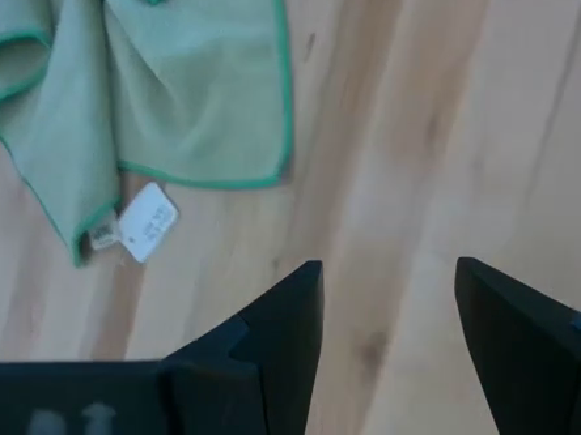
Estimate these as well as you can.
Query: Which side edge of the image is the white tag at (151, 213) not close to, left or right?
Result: right
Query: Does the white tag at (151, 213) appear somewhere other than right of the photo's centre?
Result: yes
